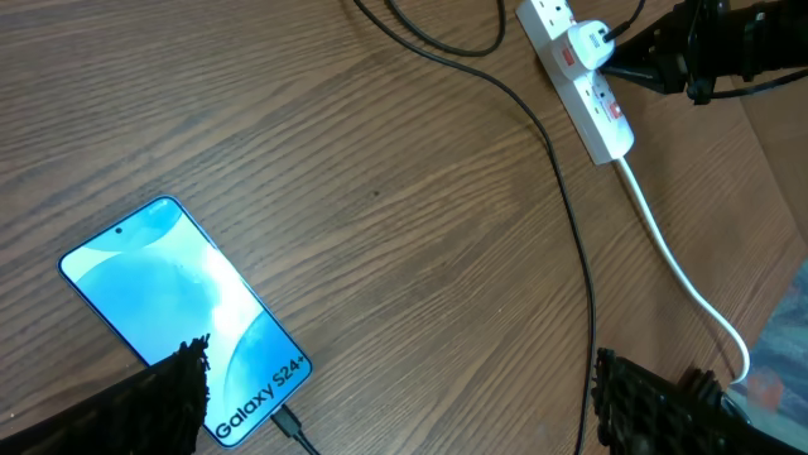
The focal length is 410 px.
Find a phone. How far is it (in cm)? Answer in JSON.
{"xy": [153, 276], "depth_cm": 25.5}
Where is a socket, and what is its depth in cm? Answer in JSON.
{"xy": [610, 145], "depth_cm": 45.8}
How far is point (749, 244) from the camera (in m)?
0.615
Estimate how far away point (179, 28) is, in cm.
29.4
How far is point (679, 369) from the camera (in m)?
0.493
